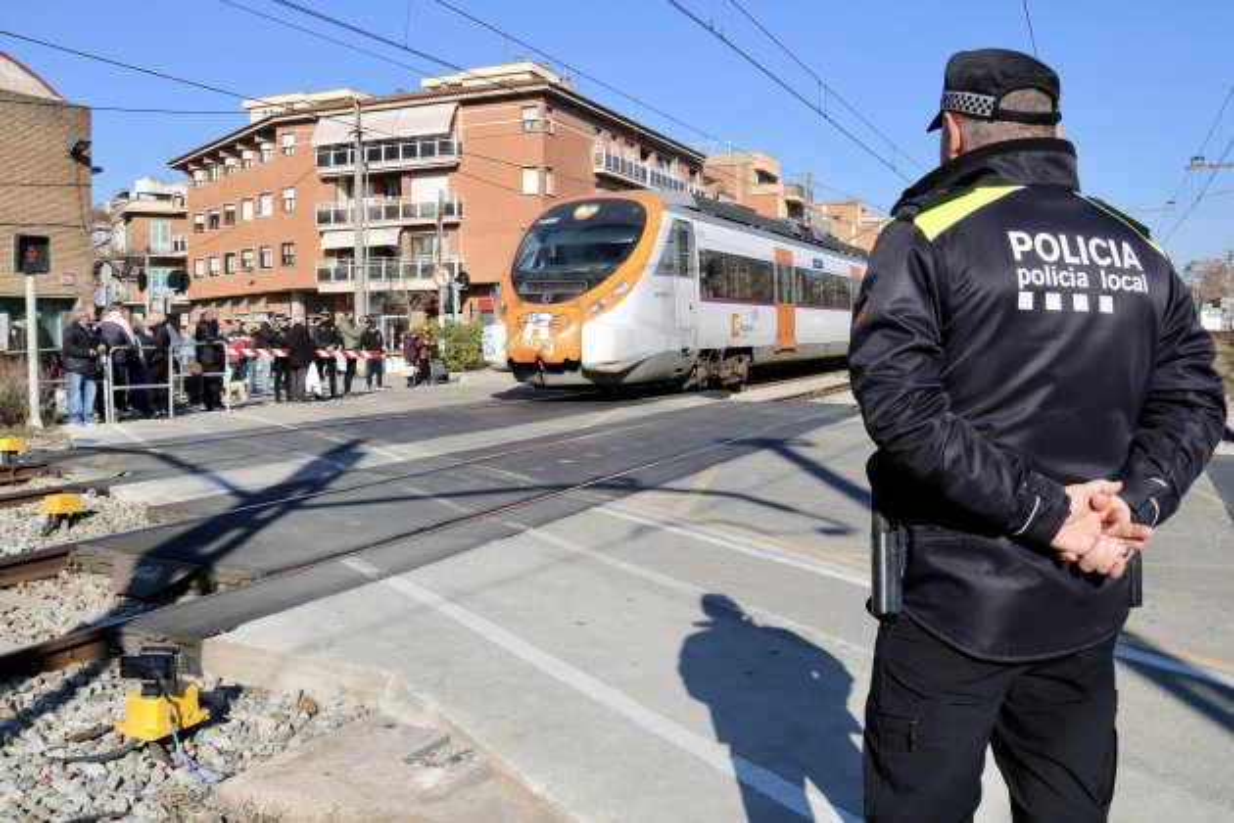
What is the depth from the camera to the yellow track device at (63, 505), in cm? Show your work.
Edges: (41, 504), (85, 503)
True size parallel to the image plane ~ 32.8 cm
Size in the image = sqrt((85 - 41)**2 + (504 - 503)**2) = 44 px
Focal length ~ 1080 px
Depth = focal length * true size / size in the image = 1080 * 32.8 / 44 = 805.1 cm
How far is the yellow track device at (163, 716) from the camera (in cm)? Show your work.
Edges: (114, 724), (211, 712)
True size parallel to the image plane ~ 36.4 cm
Size in the image = sqrt((211 - 114)**2 + (724 - 712)**2) = 98 px
Depth = focal length * true size / size in the image = 1080 * 36.4 / 98 = 401.1 cm
